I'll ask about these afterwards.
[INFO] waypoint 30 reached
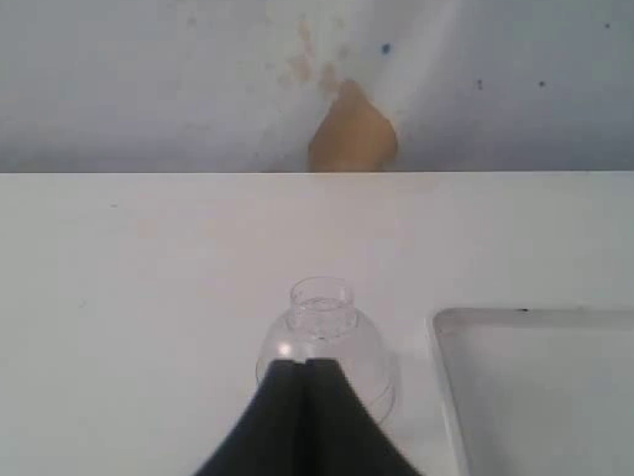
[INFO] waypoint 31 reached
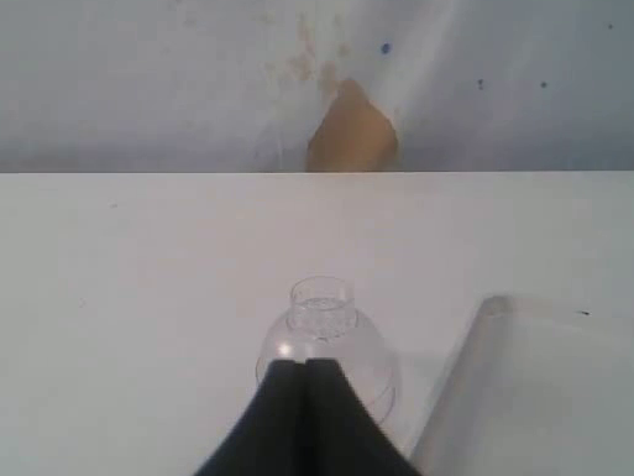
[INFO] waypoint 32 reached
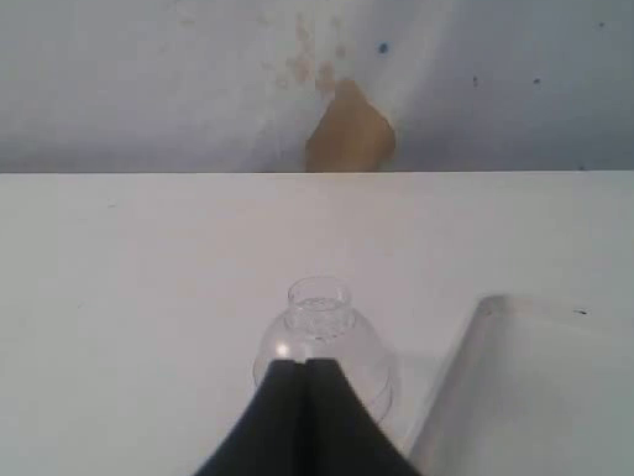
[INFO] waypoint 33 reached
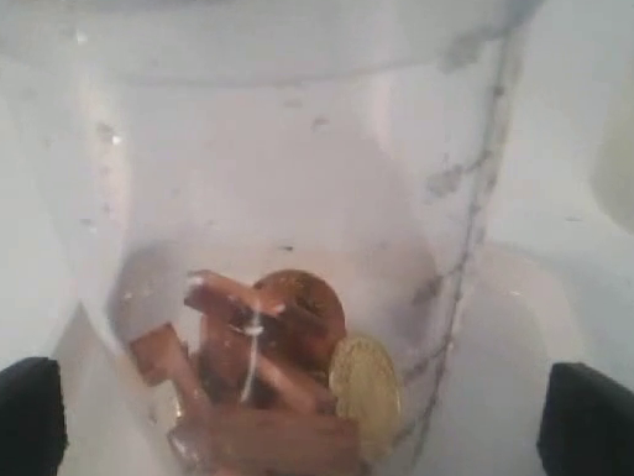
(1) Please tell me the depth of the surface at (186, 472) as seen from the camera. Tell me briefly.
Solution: 174 mm, roughly.
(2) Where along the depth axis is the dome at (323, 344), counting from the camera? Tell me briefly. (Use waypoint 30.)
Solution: 365 mm or so.
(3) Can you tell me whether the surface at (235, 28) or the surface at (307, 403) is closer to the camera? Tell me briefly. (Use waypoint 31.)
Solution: It's the surface at (307, 403).
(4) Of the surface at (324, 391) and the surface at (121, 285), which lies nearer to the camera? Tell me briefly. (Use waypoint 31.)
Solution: Closer: the surface at (324, 391)
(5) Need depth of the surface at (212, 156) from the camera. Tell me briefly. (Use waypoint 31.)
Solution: It's 750 mm away.
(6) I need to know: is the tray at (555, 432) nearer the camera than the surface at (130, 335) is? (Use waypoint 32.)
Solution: yes
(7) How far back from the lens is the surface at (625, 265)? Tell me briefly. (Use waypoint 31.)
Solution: I'd say 530 mm.
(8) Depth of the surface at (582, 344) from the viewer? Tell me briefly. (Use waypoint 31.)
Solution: 439 mm or so.
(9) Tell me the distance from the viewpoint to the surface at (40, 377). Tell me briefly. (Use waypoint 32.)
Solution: Approximately 413 mm.
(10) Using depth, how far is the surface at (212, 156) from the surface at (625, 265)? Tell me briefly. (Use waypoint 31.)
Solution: Roughly 466 mm in a straight line.
